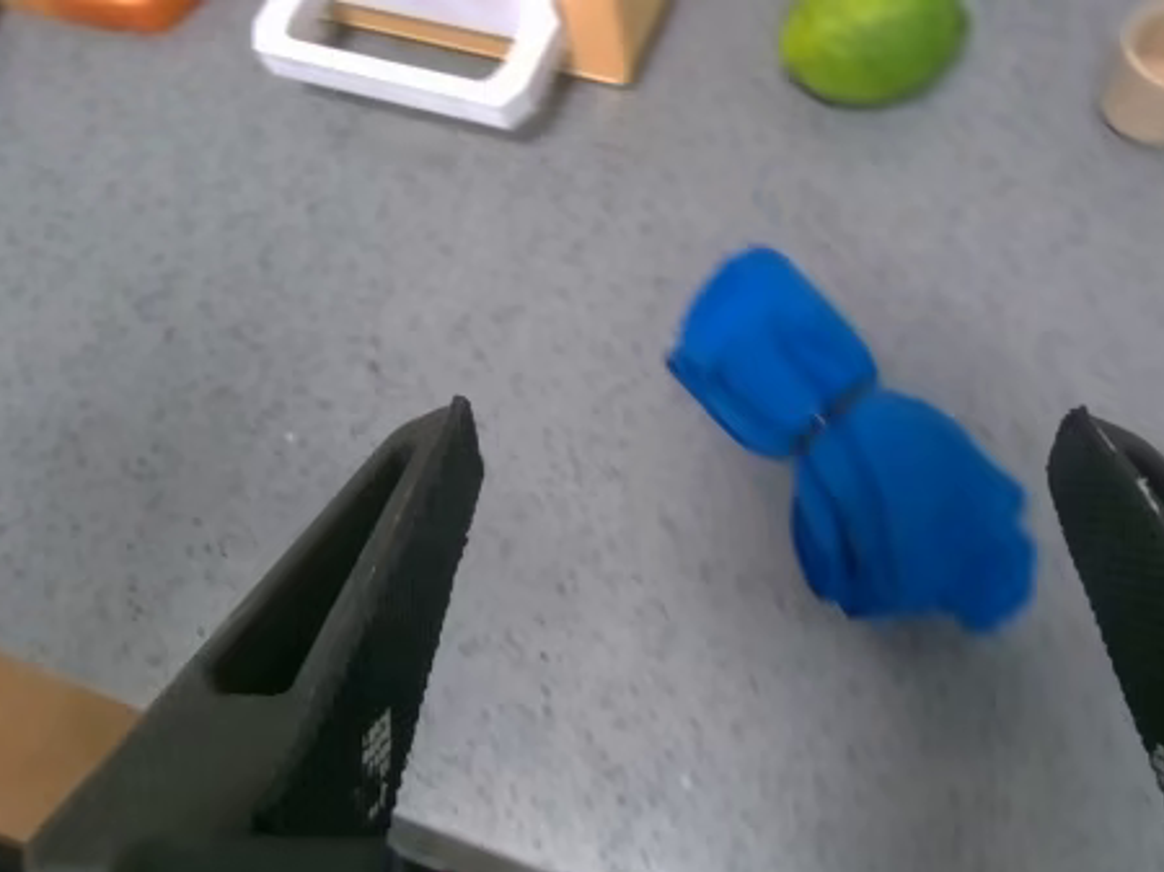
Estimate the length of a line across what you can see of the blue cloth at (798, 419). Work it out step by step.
True size ~ 16.6 cm
Endpoints: (690, 311), (999, 620)
Size in the image = sqrt((999 - 690)**2 + (620 - 311)**2) = 437 px
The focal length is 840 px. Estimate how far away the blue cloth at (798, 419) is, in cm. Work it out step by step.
Depth = focal length * true size / size in the image = 840 * 16.6 / 437 = 31.9 cm
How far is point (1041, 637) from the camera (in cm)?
32.9
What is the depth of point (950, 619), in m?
0.33
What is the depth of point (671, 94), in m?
0.43
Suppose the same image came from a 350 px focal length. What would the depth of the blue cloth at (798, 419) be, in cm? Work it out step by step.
Depth = focal length * true size / size in the image = 350 * 16.6 / 437 = 13.3 cm
